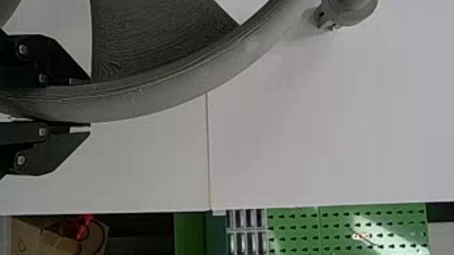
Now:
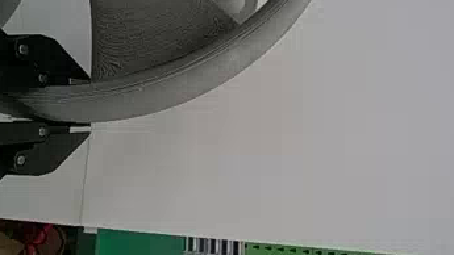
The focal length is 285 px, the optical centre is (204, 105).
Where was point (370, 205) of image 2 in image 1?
[453, 162]
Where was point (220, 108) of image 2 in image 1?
[327, 91]
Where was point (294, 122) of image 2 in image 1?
[389, 100]
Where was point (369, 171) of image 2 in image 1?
[450, 135]
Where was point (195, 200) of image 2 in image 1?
[314, 173]
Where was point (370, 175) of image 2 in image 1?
[451, 138]
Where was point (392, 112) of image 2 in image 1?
out of view
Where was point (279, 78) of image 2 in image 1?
[374, 62]
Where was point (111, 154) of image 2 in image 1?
[232, 140]
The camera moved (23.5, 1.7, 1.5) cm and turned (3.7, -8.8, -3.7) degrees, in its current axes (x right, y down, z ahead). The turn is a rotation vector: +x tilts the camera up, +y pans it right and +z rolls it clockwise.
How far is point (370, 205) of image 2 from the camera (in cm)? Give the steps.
Same point in image 1: (453, 162)
Lens distortion: too large to triangulate
Estimated depth ~ 34.9 cm
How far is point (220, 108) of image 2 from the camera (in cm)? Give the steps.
Same point in image 1: (327, 91)
Lens distortion: small
Corrected for the turn = (327, 91) rotated by (-3.7, 8.8, 3.7) degrees = (383, 119)
Shift in x = 383 - 220 = 163 px
Pixels from centre = 383 - 204 = 179 px
Depth = (focal length * move right - pixels from centre * move ahead) / shift = (285 * 23.5 - 179 * 1.5) / 163 = (6697.5 - 268.5) / 163 = 6429 / 163 = 39.4 cm
